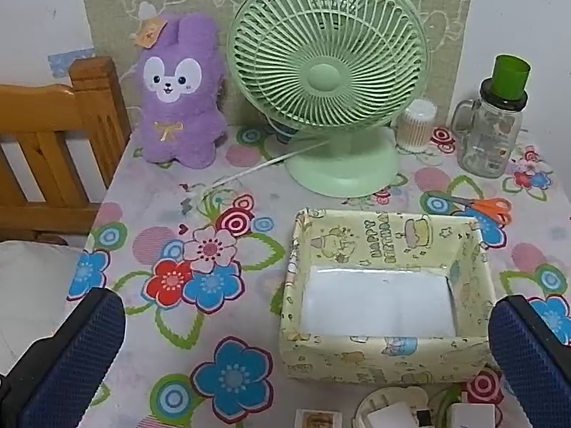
Query: Which side of the photo is the purple plush not on, right or left?
Result: right
Query: In an upside-down mirrored copy of this picture, flipped only top to bottom, which half holds the purple plush: right or left?
Result: left
